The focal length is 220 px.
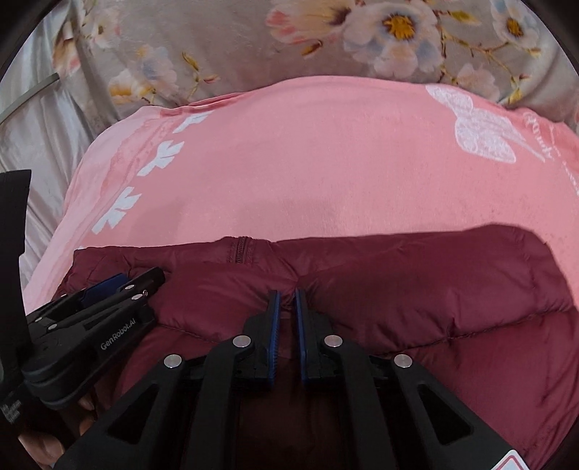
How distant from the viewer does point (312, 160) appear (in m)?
0.24

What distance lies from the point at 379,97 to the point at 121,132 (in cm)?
62.2

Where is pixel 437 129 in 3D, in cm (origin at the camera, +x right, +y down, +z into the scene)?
(20.5, -15.9, 23.4)

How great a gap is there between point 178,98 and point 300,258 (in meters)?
0.60

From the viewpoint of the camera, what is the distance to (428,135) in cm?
22.8

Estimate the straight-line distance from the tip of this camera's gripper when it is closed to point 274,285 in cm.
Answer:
1.6

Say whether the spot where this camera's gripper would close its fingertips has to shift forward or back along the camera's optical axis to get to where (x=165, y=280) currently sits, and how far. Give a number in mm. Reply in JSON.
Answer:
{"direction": "forward", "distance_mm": 23}

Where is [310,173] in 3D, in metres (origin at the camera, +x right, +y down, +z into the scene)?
(0.021, -0.073, 0.227)

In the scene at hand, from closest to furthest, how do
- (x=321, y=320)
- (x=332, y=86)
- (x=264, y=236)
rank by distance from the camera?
(x=321, y=320) < (x=264, y=236) < (x=332, y=86)

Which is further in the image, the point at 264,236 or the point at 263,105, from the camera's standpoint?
the point at 263,105

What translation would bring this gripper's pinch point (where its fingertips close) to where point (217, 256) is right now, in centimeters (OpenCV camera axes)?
(-5.5, -2.7, 3.1)

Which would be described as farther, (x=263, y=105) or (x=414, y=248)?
(x=263, y=105)

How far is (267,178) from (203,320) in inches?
6.74

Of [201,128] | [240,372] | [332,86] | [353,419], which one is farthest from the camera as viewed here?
[201,128]

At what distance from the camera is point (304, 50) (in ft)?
1.08

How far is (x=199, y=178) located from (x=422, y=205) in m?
0.27

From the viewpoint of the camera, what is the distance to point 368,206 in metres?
0.18

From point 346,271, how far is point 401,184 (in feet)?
0.40

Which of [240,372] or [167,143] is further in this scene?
[167,143]

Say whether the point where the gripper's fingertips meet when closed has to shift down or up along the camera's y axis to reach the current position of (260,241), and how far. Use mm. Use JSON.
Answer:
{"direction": "up", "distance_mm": 38}

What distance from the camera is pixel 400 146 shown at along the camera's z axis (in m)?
0.22

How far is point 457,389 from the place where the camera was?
0.216ft

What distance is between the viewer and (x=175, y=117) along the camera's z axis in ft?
1.53

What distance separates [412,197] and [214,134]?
0.34 m

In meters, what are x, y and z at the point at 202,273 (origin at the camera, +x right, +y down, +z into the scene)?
(-0.059, 0.021, 0.144)

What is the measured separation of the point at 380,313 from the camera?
3.85 inches

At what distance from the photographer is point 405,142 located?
0.23 m
